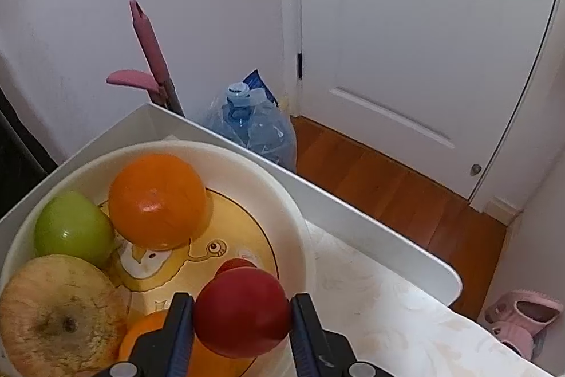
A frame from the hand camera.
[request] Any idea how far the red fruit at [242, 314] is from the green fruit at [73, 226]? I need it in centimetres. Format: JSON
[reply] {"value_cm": 13.3}
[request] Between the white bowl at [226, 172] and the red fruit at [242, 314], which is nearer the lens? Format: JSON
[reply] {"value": "red fruit"}
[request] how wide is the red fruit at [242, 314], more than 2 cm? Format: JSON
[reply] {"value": true}
